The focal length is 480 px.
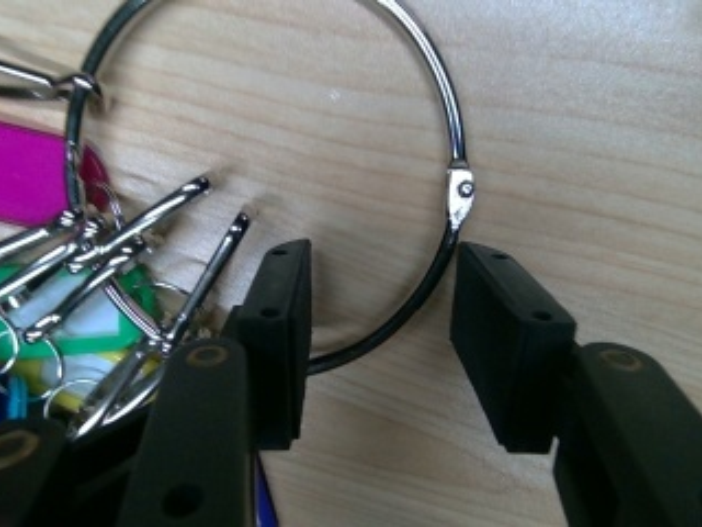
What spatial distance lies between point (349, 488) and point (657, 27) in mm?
125

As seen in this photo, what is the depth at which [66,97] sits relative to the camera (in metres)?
0.102

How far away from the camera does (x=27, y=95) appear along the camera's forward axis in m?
0.102

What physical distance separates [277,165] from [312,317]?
3.6 cm

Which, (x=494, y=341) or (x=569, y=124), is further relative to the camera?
(x=569, y=124)

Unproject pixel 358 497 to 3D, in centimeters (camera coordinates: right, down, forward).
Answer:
(0.2, 6.1, 12.4)

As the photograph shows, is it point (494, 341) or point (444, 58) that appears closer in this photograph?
point (494, 341)

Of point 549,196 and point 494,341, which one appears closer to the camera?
point 494,341

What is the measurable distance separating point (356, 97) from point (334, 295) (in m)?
0.044

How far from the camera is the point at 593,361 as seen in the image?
0.217 feet

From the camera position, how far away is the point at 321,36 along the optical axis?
0.098 meters

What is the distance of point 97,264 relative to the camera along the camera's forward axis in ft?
0.331

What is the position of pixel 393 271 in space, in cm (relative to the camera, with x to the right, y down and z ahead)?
(1.0, 0.2, 10.9)

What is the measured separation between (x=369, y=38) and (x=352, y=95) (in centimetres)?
1.2

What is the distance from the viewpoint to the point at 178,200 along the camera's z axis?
0.097 metres

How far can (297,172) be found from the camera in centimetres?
10.5

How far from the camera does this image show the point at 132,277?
0.353ft

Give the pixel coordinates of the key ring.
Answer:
(319, 187)
